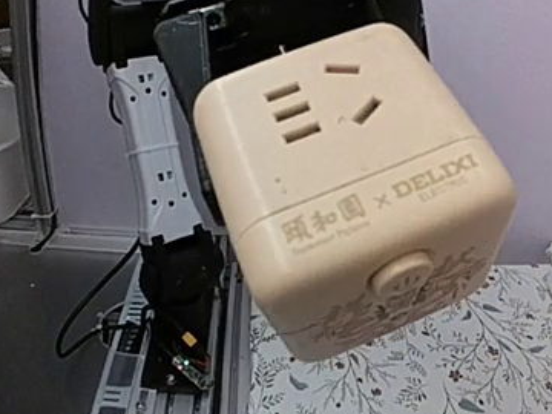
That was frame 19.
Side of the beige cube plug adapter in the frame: right.
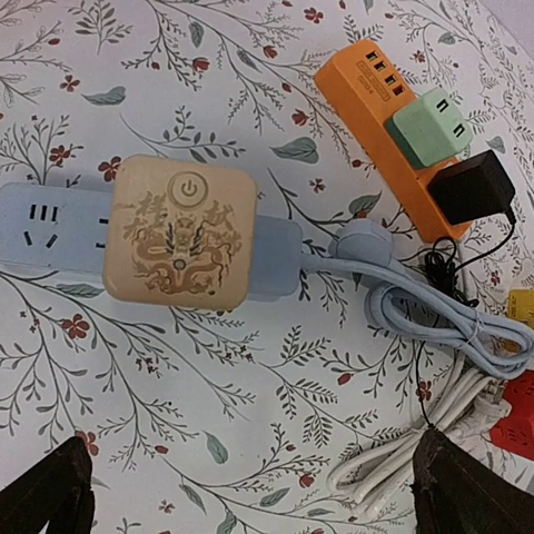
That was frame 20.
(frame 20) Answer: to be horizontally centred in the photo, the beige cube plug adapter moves right.
